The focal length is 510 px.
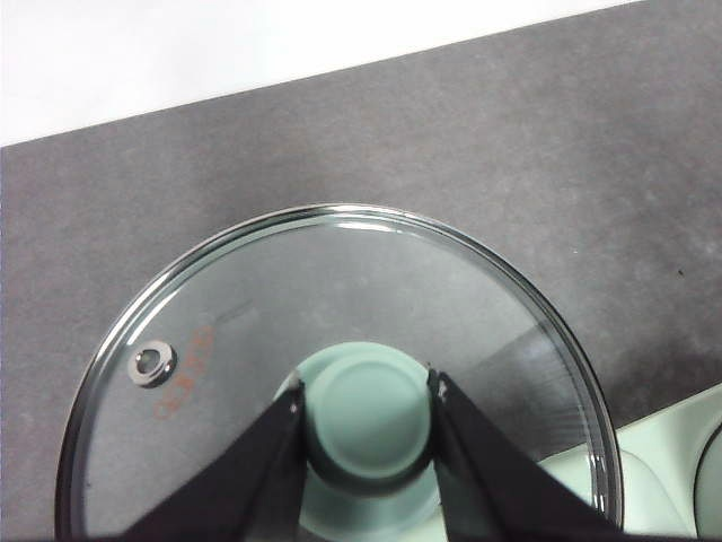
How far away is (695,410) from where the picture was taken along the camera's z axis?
0.309m

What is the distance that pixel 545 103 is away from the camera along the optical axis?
1.594 feet

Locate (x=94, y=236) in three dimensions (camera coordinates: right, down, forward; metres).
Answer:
(-0.211, -0.027, 0.394)

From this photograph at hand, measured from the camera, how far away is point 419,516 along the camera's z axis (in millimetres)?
110

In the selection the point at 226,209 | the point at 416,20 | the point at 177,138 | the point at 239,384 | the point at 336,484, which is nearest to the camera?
the point at 336,484

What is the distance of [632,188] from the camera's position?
0.448 m

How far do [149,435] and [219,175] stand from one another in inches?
12.04

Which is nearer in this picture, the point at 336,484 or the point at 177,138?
the point at 336,484

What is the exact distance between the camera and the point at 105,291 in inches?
14.78

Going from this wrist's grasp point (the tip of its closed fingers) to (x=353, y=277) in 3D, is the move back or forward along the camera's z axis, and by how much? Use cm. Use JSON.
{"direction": "forward", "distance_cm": 5.7}

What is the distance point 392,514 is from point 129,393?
9.4cm

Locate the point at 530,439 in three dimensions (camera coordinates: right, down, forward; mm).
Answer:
(56, 58, 178)

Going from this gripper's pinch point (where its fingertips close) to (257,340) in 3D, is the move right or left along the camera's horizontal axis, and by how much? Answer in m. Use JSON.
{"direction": "left", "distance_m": 0.038}

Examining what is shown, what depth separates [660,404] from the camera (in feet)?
1.203

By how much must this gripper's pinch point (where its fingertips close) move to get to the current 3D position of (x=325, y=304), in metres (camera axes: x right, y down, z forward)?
(-0.016, -0.018, 0.053)

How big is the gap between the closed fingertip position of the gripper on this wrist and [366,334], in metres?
0.053

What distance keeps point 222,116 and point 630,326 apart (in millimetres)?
378

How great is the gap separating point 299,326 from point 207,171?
297mm

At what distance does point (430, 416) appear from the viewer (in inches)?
4.24

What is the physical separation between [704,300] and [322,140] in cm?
33.8

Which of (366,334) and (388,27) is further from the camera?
(388,27)

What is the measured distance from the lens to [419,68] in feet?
1.628

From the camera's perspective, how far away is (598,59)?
51.6cm

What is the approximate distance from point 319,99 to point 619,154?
276 mm

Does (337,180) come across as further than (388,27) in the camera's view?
No

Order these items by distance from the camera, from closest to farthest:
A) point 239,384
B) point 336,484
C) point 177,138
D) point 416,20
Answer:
1. point 336,484
2. point 239,384
3. point 177,138
4. point 416,20

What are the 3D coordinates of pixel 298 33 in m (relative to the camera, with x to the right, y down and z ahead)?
(-0.060, -0.200, 0.433)
